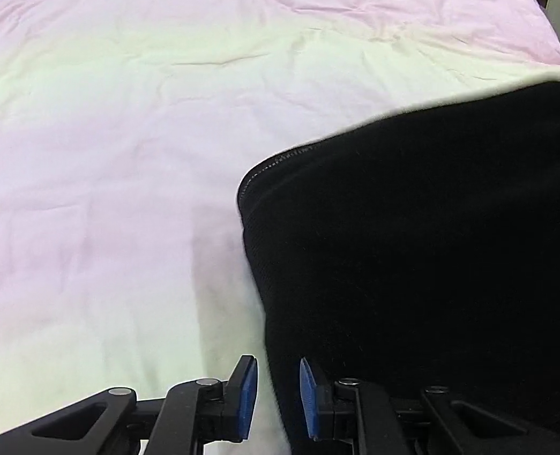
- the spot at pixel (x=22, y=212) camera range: 29.3 cm.
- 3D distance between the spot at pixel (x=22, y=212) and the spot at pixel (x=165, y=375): 19.9 cm.
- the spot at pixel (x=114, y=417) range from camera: 7.4 cm.
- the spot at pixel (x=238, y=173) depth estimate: 34.7 cm.
